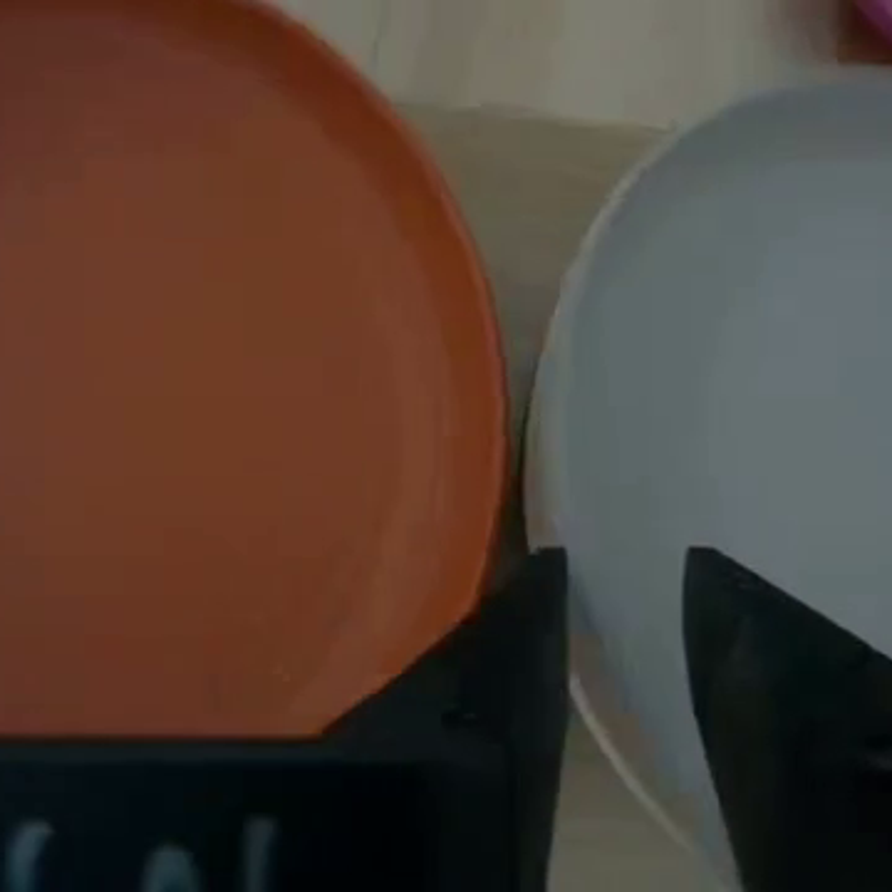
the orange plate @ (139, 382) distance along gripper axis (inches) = 2.4
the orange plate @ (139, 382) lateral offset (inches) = left 3.8
